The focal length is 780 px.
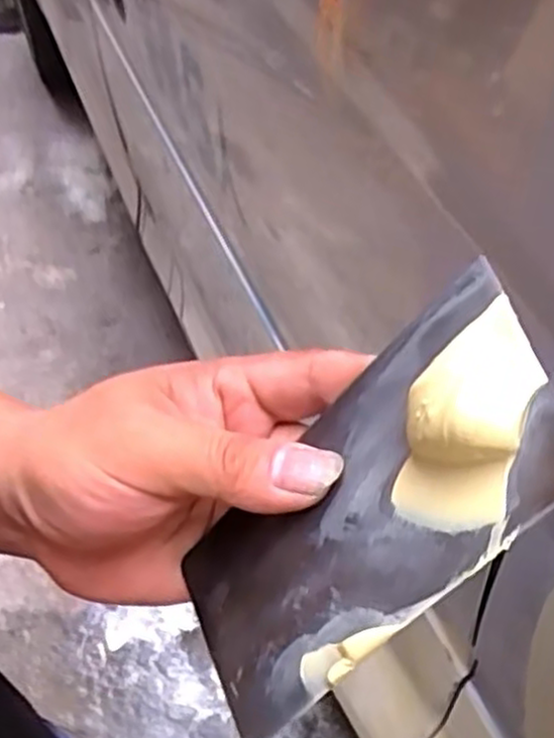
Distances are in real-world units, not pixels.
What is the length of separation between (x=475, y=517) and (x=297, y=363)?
0.264 feet

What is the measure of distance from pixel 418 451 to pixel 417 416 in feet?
0.043

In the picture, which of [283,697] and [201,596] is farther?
[201,596]

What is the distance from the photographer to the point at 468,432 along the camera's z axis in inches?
7.52

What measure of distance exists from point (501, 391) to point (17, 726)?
28.4 centimetres

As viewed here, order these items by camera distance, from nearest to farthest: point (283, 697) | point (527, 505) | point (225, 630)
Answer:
point (527, 505) < point (283, 697) < point (225, 630)

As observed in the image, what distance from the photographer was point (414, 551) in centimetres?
20.0

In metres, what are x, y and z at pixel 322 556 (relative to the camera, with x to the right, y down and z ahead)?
(0.013, 0.055, 0.221)

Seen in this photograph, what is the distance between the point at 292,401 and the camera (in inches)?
9.79

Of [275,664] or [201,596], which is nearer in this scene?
[275,664]

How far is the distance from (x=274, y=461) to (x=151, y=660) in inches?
49.79

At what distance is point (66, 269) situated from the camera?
7.548 ft

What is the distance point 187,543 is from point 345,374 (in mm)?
82

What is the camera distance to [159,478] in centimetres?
23.1

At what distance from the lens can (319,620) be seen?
0.695 feet

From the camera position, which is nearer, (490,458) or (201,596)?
(490,458)

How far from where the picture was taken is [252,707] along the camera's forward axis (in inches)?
8.58

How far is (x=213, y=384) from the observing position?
0.254m

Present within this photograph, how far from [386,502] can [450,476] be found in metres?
0.020

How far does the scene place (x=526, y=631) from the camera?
307mm

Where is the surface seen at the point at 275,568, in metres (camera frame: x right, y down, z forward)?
(0.000, 0.061, 0.235)

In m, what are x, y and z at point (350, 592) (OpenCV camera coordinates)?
(0.020, 0.062, 0.208)

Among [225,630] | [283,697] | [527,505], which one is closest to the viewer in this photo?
[527,505]
